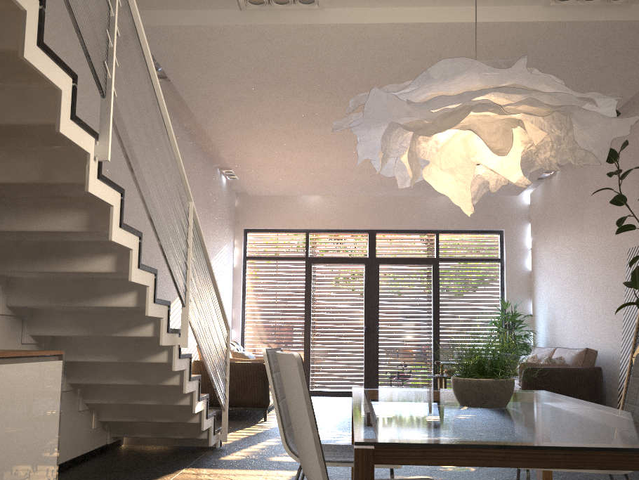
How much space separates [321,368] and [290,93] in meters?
5.72

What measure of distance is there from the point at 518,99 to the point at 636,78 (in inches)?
170

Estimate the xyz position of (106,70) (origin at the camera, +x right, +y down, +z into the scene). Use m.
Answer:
(-0.95, -0.75, 2.83)

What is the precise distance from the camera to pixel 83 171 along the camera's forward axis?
282cm

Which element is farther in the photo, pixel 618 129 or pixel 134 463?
pixel 134 463

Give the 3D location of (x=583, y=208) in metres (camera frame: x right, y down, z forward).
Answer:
(3.52, -0.42, 8.31)

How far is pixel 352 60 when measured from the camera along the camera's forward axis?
18.3 feet

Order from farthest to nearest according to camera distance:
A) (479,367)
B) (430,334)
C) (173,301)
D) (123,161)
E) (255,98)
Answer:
1. (430,334)
2. (173,301)
3. (255,98)
4. (123,161)
5. (479,367)

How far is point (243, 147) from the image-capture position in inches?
319

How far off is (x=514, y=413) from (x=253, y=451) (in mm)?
3584

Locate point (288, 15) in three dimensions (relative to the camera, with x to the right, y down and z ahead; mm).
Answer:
(-246, -1755, 4996)

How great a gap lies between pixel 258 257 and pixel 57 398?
26.3ft

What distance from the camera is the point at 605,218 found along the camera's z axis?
7588mm

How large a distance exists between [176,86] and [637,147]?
4.91 metres

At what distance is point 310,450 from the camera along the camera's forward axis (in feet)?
5.92

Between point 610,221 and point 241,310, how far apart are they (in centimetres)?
611

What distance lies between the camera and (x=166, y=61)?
223 inches

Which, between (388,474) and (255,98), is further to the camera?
(255,98)

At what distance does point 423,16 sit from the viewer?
4.94 metres

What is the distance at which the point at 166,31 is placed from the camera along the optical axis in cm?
513

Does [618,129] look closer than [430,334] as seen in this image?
Yes

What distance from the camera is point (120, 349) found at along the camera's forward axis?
4153 millimetres

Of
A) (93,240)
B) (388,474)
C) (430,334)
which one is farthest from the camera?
(430,334)
